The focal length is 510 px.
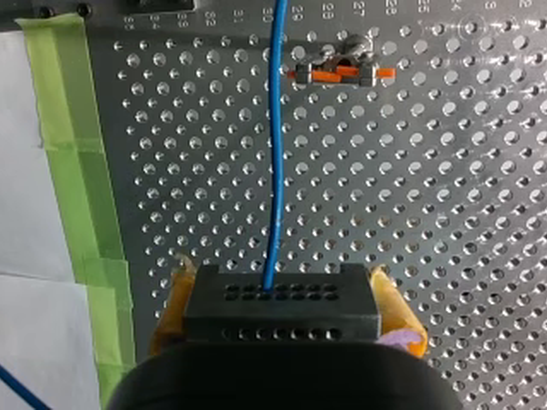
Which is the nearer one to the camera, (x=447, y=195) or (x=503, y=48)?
(x=503, y=48)

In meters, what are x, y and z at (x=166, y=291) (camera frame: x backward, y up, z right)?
(-0.435, -0.073, -0.091)

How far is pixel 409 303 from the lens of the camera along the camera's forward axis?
1.300ft

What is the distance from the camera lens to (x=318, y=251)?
0.397m

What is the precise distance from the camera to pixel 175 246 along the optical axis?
1.376 ft

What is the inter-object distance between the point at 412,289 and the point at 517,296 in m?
0.074

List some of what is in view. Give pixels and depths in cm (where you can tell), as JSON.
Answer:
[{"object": "black connector", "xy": [281, 315]}, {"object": "orange-marked clip", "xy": [339, 72], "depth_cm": 19.8}]

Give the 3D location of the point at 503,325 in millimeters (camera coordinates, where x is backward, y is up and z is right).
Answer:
(-388, -91, 174)

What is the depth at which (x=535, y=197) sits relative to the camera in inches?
14.02

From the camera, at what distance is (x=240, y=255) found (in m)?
0.411

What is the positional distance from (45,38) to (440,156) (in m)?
0.297

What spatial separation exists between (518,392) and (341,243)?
0.185m

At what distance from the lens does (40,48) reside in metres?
0.385

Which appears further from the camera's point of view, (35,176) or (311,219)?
(35,176)

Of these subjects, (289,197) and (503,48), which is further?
(289,197)

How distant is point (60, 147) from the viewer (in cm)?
40.9

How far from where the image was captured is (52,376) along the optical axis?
499 millimetres

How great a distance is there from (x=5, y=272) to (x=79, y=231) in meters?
0.093
